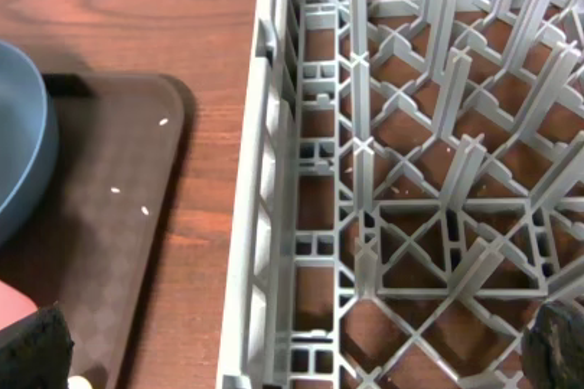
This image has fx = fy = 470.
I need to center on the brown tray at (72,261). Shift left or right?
For the brown tray at (72,261), it's left.
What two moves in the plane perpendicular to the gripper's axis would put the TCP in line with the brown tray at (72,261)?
It's 15.2 centimeters to the left and 11.7 centimeters down.
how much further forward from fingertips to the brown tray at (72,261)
Something like 19.6 centimeters.
